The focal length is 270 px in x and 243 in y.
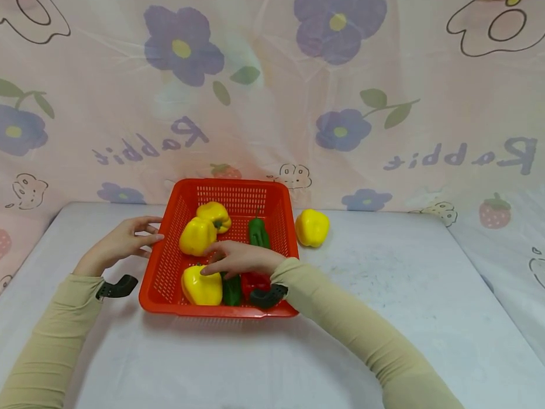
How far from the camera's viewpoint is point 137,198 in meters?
0.670

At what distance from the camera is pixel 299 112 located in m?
0.492

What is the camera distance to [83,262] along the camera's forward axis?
380mm

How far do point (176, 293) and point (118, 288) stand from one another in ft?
0.431

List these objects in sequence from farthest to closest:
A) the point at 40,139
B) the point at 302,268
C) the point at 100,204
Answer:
the point at 100,204 → the point at 40,139 → the point at 302,268

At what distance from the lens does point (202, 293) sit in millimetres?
479

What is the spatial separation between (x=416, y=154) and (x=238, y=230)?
42.4cm

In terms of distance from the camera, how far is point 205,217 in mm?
599

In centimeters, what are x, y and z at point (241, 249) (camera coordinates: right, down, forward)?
(-5.0, 8.0, 44.1)

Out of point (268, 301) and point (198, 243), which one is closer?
point (268, 301)

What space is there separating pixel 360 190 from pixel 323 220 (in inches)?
5.35

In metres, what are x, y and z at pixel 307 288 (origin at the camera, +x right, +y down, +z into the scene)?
(0.048, 0.132, 0.392)

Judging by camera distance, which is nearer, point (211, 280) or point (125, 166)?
point (211, 280)

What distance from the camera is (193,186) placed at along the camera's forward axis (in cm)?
63.3

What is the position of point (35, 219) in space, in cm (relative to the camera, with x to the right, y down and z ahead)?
(-52.9, 3.7, 56.0)

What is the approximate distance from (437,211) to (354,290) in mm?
359

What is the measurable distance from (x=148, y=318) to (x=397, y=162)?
23.57 inches

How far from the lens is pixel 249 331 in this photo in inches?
19.46

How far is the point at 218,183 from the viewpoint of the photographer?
0.642m

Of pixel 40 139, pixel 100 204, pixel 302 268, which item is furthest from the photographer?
pixel 100 204

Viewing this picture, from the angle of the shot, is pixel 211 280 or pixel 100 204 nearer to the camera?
pixel 211 280

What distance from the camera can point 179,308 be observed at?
40.7cm

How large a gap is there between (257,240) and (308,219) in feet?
0.412
